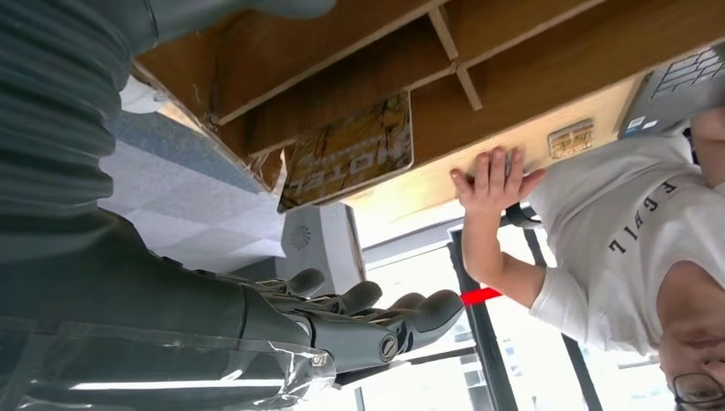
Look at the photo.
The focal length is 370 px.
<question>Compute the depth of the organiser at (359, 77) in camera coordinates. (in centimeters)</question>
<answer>About 16.1 centimeters</answer>
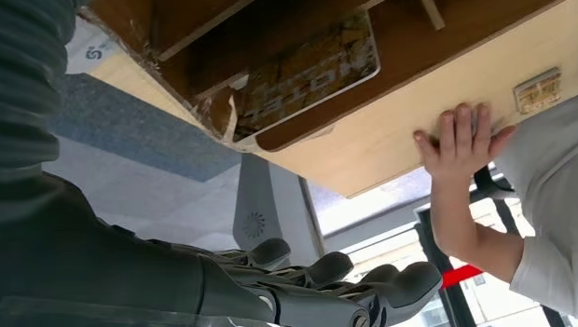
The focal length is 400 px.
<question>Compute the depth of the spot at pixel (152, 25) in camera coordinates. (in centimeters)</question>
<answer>About 17.4 centimeters</answer>
